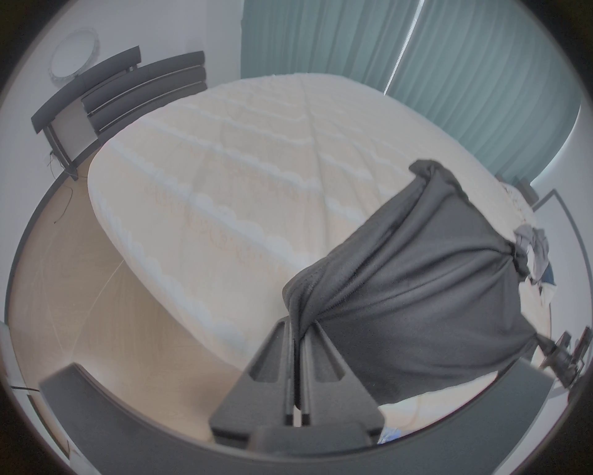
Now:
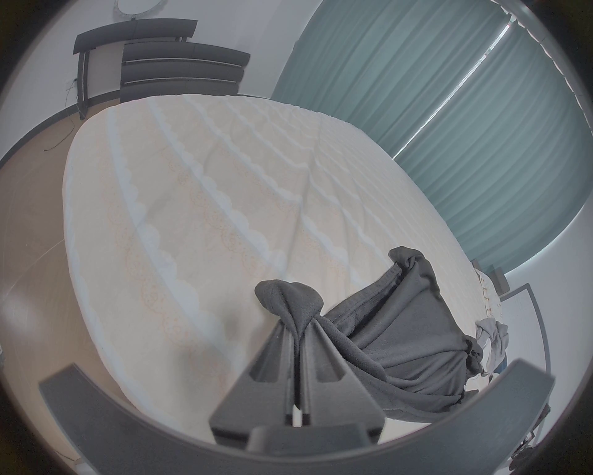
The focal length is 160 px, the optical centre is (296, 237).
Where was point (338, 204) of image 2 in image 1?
[347, 139]
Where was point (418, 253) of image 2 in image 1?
[436, 163]
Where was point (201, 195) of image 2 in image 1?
[231, 161]
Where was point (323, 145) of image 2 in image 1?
[312, 98]
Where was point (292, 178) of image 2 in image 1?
[298, 130]
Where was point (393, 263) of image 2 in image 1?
[415, 176]
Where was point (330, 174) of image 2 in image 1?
[328, 118]
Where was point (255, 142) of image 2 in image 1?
[253, 114]
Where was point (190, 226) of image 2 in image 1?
[232, 183]
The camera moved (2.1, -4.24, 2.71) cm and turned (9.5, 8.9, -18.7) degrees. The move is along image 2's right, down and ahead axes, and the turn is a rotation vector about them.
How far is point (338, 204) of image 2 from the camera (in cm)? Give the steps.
Same point in image 1: (347, 139)
Lens distortion: too large to triangulate
Estimated depth ~ 24.8 cm
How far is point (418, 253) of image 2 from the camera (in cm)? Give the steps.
Same point in image 1: (436, 163)
Lens distortion: too large to triangulate
Estimated depth ~ 24.8 cm
